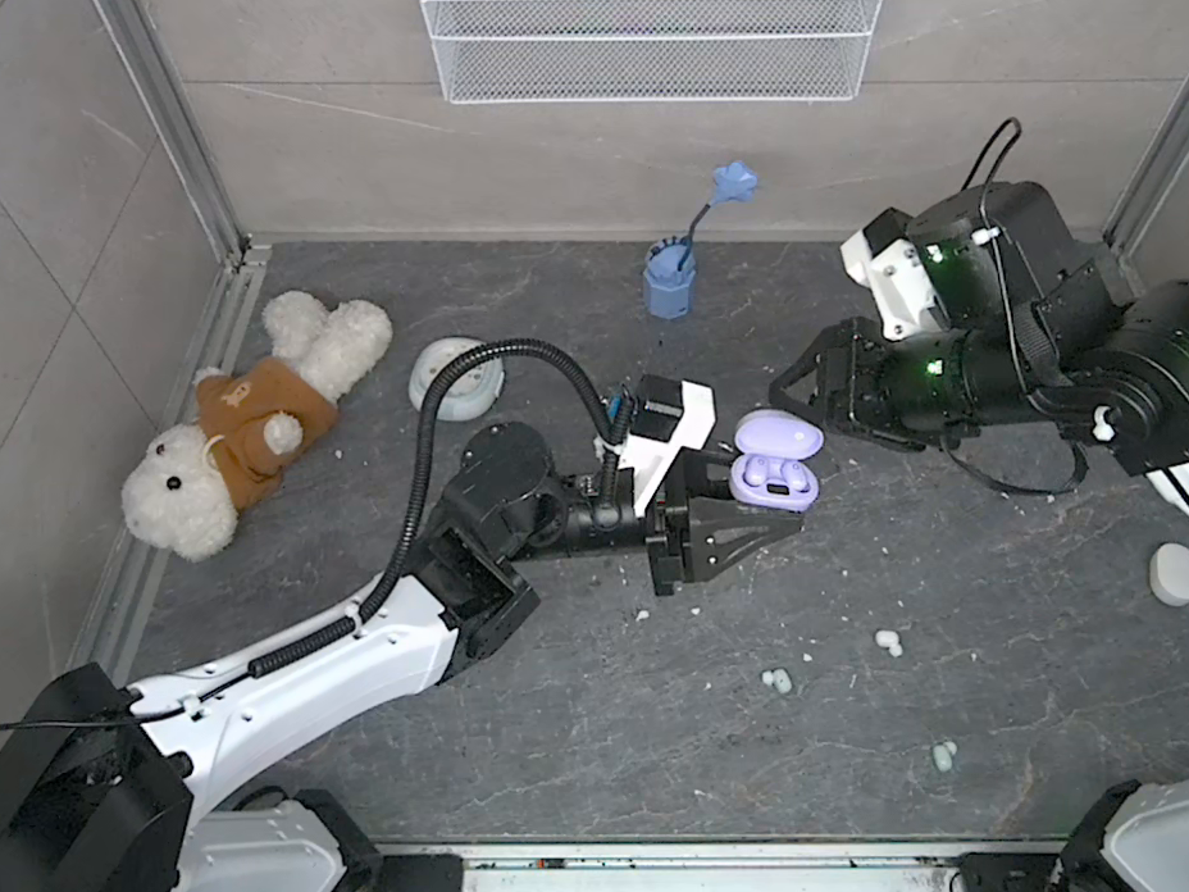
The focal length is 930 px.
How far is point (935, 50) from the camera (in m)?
1.05
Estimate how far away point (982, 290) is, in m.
0.47
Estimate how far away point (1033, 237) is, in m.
0.45
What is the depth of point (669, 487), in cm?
61.7
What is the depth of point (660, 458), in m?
0.59
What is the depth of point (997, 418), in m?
0.50
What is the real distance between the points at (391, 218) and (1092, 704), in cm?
98.2
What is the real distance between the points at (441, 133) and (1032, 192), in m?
0.83
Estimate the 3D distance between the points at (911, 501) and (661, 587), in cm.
46.1
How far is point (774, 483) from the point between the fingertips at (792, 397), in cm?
6.2
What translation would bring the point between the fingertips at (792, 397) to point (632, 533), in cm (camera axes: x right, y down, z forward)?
-11.1, 8.8, -2.7
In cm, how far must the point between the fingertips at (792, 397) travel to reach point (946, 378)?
14.5
